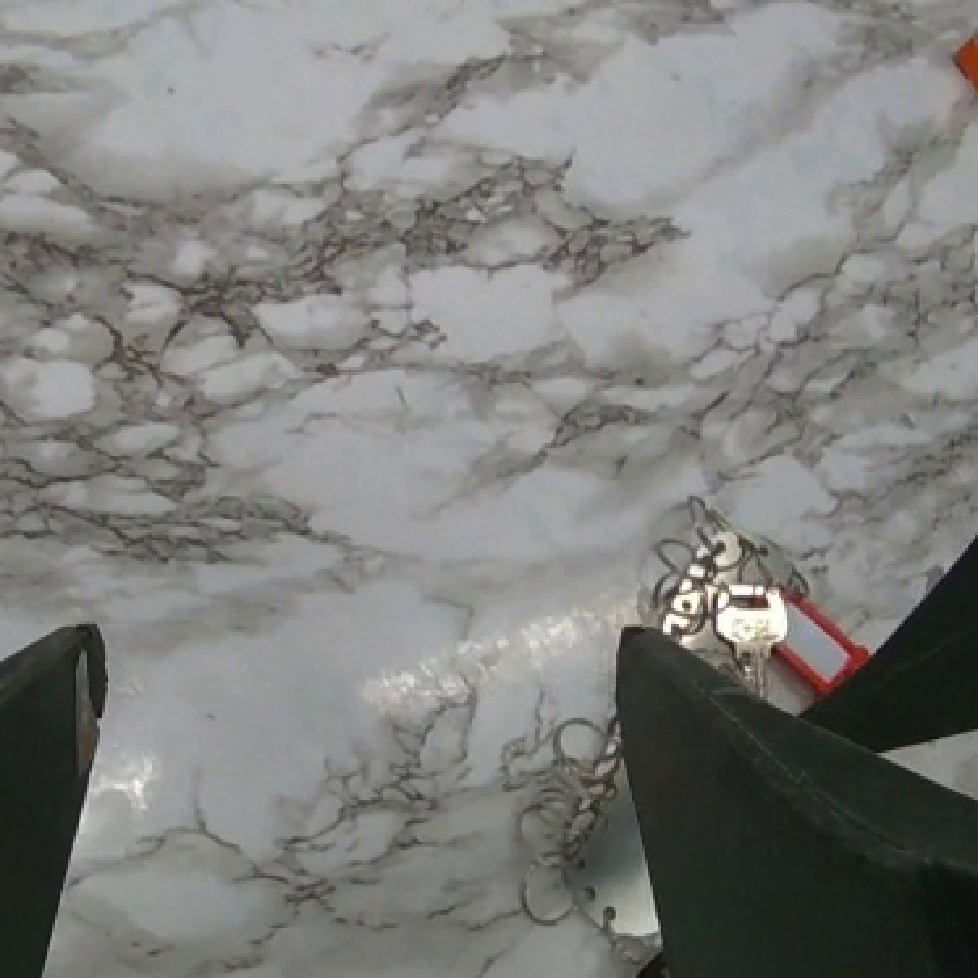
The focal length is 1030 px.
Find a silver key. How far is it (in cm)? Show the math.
Location: (751, 620)
Edges: (714, 622), (775, 645)
Span in the image = sqrt((775 - 714)**2 + (645 - 622)**2) = 65 px
Physical span ~ 2.4 cm
Depth = focal length * physical span / span in the image = 1030 * 2.4 / 65 = 38.0 cm
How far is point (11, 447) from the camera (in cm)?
32.8
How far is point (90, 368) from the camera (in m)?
0.344
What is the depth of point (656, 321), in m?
0.404
